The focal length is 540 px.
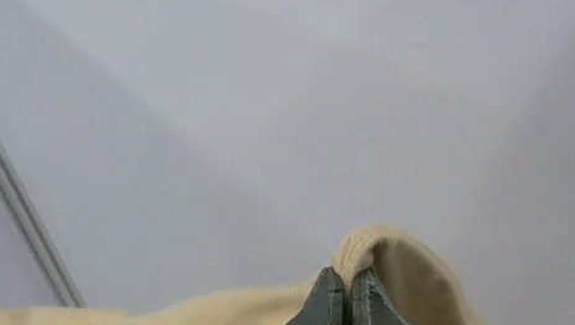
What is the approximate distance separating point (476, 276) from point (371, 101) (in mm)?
281

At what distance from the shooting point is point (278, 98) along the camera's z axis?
2.423 ft

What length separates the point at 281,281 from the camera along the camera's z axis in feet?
2.800

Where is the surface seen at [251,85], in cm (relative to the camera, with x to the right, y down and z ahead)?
(-4.5, -10.1, 74.8)

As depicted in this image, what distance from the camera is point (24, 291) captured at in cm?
100.2

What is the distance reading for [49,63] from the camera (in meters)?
0.872

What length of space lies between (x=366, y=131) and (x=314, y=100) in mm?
80

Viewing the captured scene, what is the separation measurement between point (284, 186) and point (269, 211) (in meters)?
0.052

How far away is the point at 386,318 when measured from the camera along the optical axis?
99 mm

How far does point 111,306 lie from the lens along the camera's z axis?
1.040 meters

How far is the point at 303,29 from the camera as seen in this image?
2.265ft

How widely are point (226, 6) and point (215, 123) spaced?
0.526ft

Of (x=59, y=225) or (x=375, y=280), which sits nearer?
(x=375, y=280)

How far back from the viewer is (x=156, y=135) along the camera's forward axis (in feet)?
2.768

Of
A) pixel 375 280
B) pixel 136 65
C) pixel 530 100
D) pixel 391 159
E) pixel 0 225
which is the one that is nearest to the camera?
pixel 375 280

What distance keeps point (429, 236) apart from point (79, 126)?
567mm

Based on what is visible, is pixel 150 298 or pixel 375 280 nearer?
pixel 375 280

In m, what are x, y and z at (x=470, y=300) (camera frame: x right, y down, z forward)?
(0.260, 0.196, 0.729)

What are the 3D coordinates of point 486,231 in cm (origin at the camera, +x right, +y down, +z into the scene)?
(26.4, 9.1, 68.3)

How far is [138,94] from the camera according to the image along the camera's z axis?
829 millimetres

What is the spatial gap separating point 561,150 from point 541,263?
0.157 meters

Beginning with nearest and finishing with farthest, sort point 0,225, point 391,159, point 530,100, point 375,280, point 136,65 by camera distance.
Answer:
point 375,280 → point 530,100 → point 391,159 → point 136,65 → point 0,225

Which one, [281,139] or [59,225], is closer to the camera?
[281,139]
